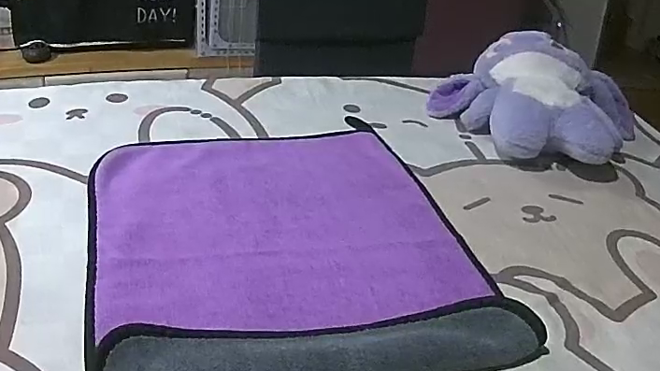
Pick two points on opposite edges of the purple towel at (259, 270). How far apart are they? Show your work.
True size ≈ 30.1 cm
Opposite edges: (89, 283), (470, 254)
Apparent size = √((470 − 89)² + (283 − 254)²) = 382 px
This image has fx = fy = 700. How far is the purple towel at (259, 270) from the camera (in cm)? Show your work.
Distance from the camera = focal length × true size ÷ apparent size = 700 × 30.1 ÷ 382 = 55.2 cm
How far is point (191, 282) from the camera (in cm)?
50.1
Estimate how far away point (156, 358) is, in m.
0.418
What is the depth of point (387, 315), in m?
0.484
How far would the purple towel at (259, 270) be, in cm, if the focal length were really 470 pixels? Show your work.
Distance from the camera = focal length × true size ÷ apparent size = 470 × 30.1 ÷ 382 = 37.0 cm
